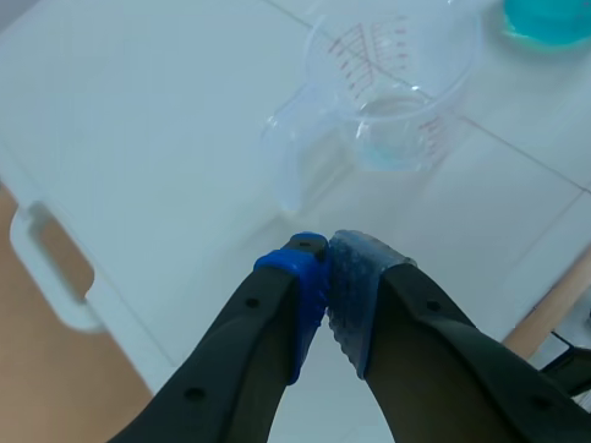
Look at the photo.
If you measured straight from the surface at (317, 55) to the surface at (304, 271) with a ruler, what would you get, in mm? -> 311mm.
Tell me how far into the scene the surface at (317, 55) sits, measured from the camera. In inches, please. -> 15.2in.
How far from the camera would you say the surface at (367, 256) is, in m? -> 0.113m.
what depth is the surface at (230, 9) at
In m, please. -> 0.436m.
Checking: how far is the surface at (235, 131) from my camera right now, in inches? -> 14.8in.
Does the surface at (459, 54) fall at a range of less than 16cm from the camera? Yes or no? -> No.
